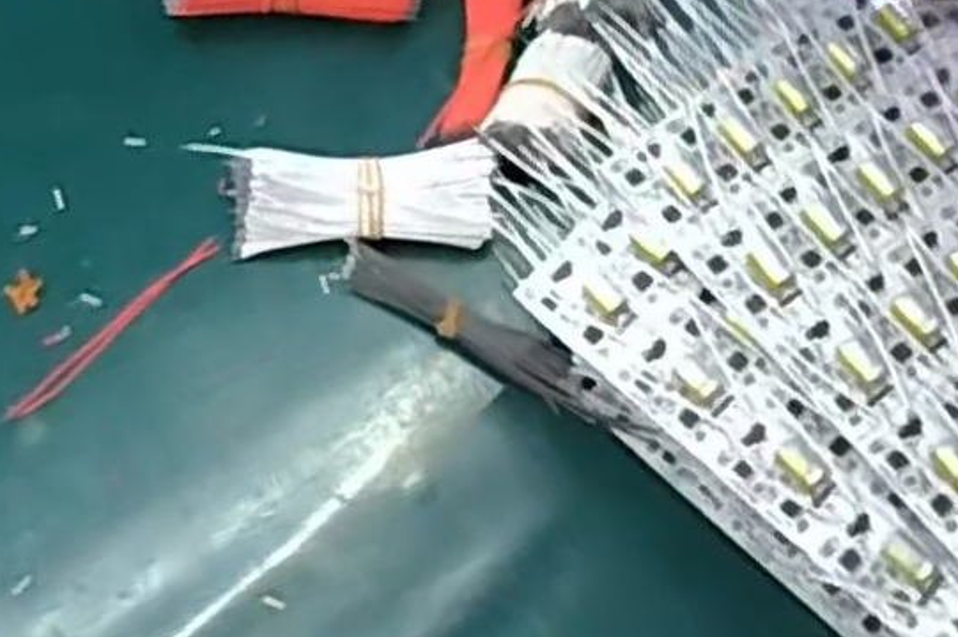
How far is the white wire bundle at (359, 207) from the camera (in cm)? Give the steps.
Edge pixels: (225, 191), (492, 185)
Physical span ≈ 9.1 cm
Span in pixels = √((492 - 225)² + (191 - 185)²) = 267 px
Focal length ≈ 1270 px
Distance = focal length · physical span / span in pixels = 1270 · 9.1 / 267 = 43.3 cm
